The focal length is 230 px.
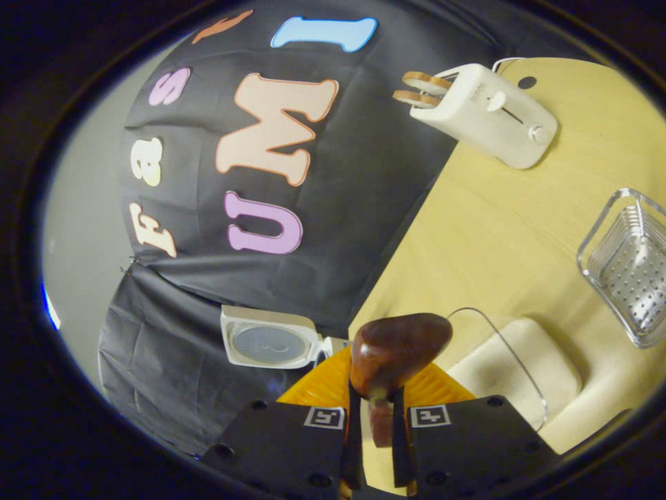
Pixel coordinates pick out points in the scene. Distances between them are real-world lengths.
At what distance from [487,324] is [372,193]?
0.491m

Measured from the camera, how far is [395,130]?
19.10 inches

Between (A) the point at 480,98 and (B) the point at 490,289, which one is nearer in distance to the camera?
(A) the point at 480,98

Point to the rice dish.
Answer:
(515, 372)

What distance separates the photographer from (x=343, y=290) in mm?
847

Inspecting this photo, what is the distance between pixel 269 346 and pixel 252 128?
2.019 feet

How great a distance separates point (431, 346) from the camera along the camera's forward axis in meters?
0.063

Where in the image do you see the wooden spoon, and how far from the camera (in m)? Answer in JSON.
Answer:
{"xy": [399, 351], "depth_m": 0.064}

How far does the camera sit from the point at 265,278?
86.0 cm

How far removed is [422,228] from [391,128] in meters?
0.311

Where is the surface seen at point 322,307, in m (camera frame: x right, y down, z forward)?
(-0.047, 0.265, 0.895)

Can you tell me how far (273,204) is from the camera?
26.02 inches

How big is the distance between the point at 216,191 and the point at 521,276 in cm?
79.6

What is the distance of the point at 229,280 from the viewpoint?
882 millimetres

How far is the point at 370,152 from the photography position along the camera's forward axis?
21.02 inches

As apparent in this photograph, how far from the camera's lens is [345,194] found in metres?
0.620

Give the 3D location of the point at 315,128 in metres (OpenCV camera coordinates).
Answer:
(-0.061, -0.354, 0.499)

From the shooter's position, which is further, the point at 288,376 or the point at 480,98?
the point at 288,376

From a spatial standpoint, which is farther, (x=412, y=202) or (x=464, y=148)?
(x=412, y=202)
